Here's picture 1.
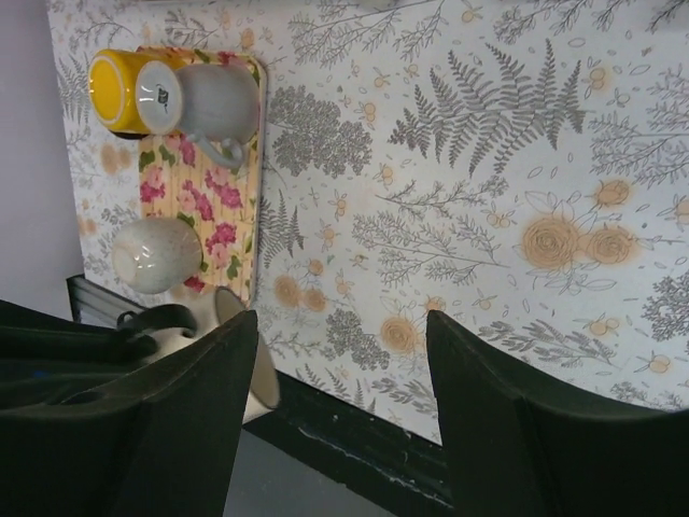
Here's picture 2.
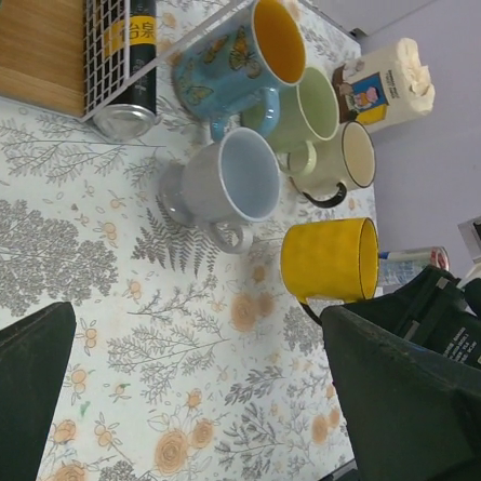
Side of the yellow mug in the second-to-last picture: left.
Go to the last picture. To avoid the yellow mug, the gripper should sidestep left.
